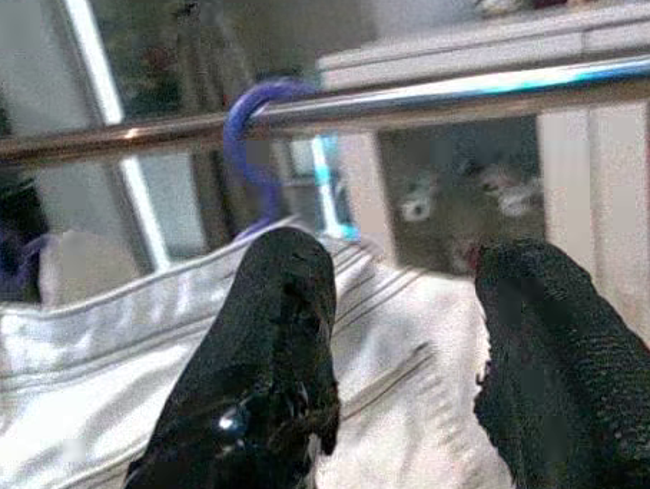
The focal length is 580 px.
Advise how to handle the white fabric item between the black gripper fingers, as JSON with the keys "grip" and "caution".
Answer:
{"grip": "pinch the fabric gently near its top edge", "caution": "avoid snagging or pulling the cloth hard"}
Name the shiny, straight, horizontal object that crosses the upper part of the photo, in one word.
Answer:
Rail
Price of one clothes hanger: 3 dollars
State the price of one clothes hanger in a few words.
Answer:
3 dollars
What's the camera's distance to the point at (258, 340)? Round it.
Answer:
7 cm
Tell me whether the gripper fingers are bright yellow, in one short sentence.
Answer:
No, the gripper fingers are black.
